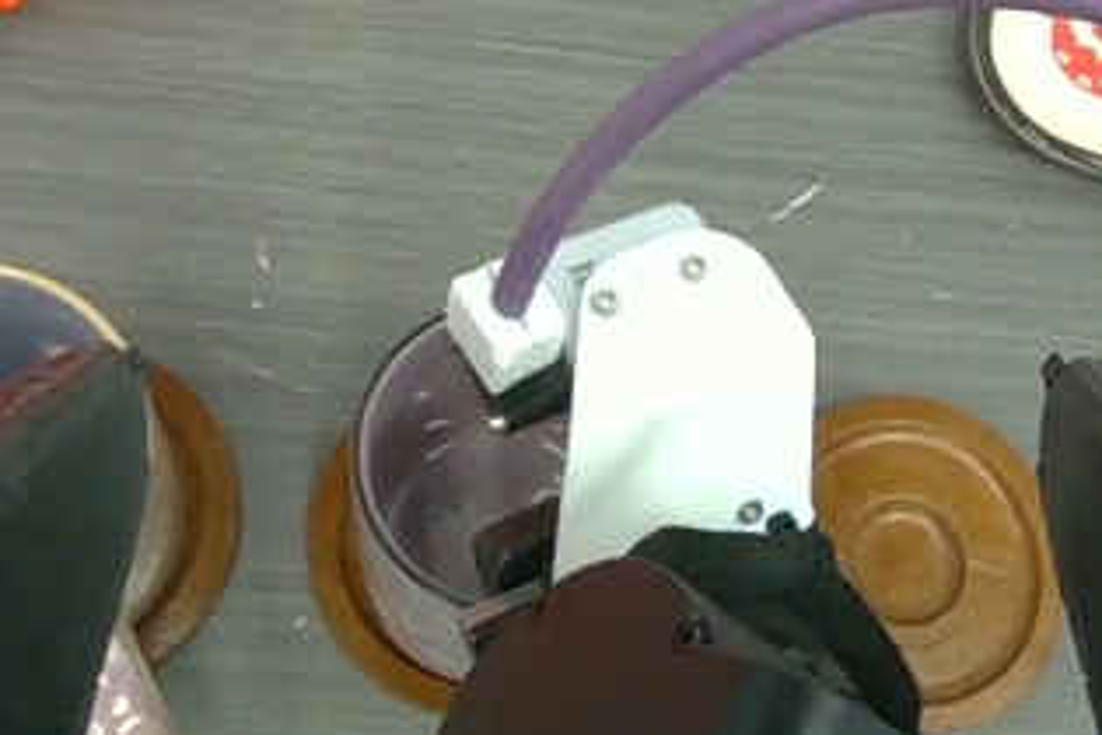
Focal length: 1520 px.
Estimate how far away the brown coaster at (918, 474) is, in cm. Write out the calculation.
Real size: about 10.4 cm
Edge pixels: (875, 396), (1024, 689)
Size in the image = sqrt((1024 - 875)^2 + (689 - 396)^2) = 329 px
Depth = focal length * real size / size in the image = 1520 * 10.4 / 329 = 48.0 cm
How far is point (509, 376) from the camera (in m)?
0.285
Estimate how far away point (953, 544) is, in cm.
49.8
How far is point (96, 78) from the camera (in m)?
0.509
